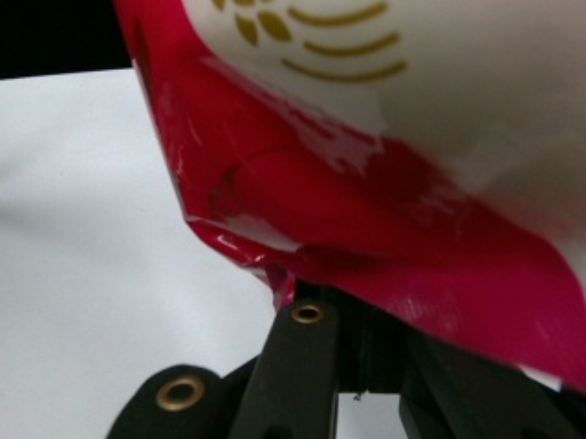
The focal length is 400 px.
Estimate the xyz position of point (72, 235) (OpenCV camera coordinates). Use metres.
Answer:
(-0.120, 0.008, 0.221)

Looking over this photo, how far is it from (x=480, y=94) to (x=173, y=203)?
222 mm

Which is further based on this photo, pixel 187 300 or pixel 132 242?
pixel 132 242

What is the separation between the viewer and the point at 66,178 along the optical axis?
0.839ft

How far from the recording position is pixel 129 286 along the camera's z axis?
0.199m

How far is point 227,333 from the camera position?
0.599 feet

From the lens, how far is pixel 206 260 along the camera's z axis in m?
0.213

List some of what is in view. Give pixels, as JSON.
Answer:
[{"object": "bag", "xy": [400, 211]}]

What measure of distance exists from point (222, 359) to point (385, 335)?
0.370 feet

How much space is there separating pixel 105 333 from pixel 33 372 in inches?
1.12

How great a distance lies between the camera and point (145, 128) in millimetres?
305

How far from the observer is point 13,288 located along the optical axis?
0.637 feet

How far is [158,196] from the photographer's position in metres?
0.249

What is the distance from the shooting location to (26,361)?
16.8 centimetres

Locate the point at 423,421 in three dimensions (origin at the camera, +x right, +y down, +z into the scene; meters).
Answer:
(0.022, 0.034, 0.067)

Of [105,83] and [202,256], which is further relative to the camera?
[105,83]

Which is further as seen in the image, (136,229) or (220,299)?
(136,229)

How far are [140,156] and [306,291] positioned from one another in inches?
8.96
